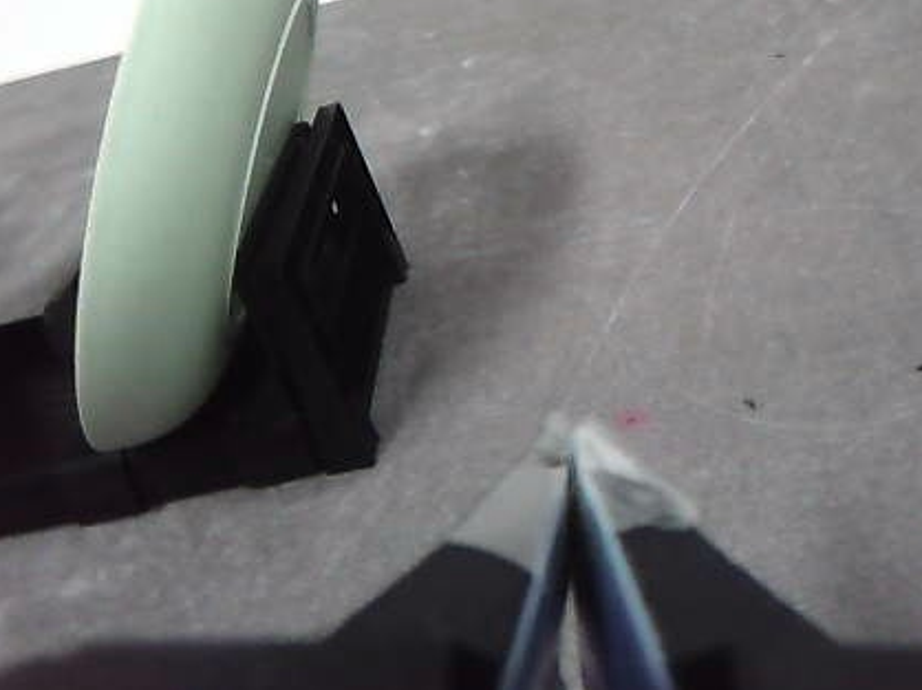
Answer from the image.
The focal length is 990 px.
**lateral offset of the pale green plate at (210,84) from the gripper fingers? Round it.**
0.09 metres to the left

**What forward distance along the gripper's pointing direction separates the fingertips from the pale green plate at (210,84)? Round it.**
about 0.12 metres

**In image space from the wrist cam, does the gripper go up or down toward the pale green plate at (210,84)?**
up

